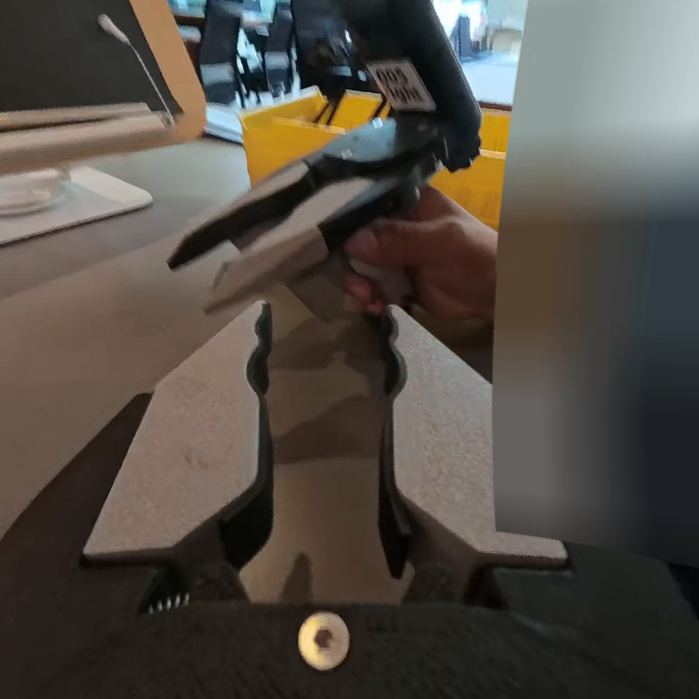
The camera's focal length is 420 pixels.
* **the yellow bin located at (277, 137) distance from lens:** 0.380 meters.
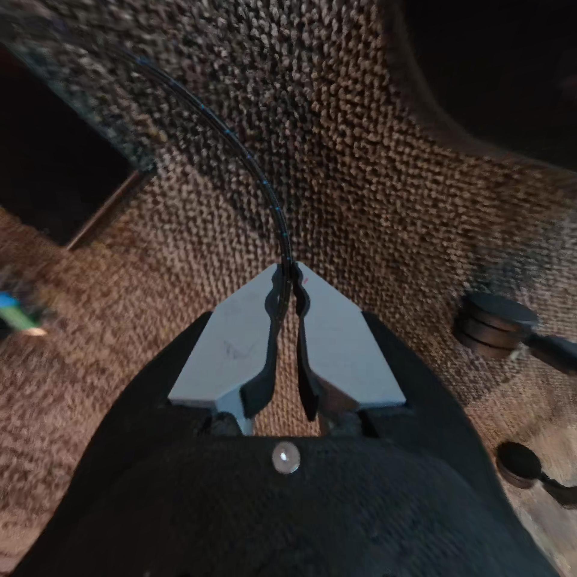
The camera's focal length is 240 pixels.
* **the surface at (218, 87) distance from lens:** 0.152 meters.
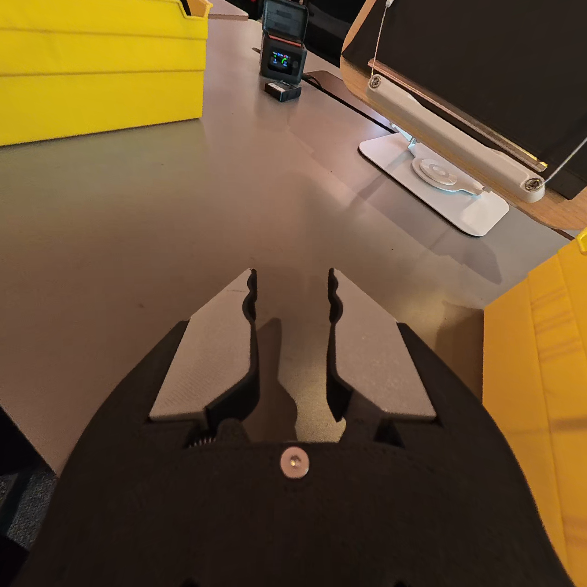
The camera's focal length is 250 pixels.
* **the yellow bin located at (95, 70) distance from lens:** 0.214 meters.
